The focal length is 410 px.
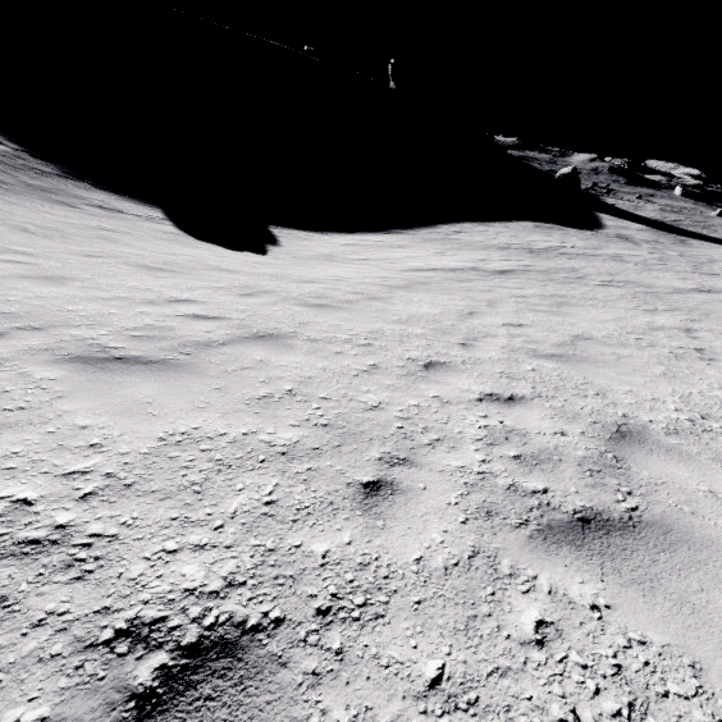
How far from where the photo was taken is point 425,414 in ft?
12.7

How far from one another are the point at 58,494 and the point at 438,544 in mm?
2063

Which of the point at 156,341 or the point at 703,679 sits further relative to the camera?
the point at 156,341

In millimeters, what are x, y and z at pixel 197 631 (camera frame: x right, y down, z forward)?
(-650, 1075, 1681)

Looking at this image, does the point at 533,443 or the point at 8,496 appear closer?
the point at 8,496

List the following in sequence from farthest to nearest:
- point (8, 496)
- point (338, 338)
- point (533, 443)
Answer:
point (338, 338)
point (533, 443)
point (8, 496)

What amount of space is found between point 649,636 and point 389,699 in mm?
1306

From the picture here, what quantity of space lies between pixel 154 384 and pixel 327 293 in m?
5.59

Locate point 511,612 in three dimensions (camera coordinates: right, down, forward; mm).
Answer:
(713, 1186, 1982)

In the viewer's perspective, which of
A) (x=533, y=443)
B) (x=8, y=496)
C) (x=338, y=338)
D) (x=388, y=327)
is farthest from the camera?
(x=388, y=327)

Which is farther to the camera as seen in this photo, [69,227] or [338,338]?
[69,227]

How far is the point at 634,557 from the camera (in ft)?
7.95

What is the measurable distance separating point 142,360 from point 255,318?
2336mm

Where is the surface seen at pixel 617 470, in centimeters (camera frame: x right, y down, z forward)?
(205, 87, 329)

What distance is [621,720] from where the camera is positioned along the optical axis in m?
1.62

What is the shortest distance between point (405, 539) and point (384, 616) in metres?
0.48

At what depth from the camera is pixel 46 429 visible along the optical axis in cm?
274

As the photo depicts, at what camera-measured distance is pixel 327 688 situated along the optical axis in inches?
62.3

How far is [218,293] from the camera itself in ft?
24.6

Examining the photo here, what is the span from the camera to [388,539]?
7.53 feet

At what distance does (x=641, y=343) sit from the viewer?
7.62 m

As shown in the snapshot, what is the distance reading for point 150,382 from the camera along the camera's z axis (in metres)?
3.62

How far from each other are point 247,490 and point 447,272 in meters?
14.7
